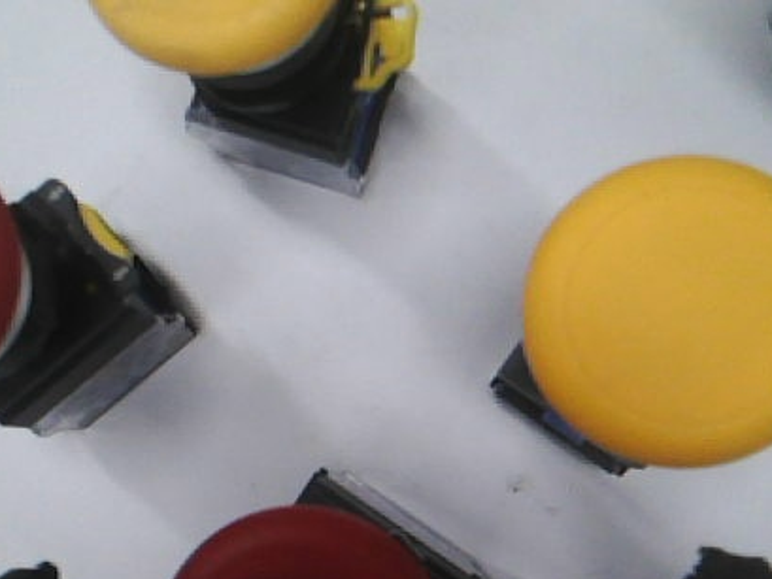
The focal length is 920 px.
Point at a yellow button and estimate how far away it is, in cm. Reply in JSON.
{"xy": [686, 291], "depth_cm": 11.1}
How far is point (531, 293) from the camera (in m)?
0.12
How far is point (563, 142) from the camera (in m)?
0.19
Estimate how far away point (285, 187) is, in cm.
19.4
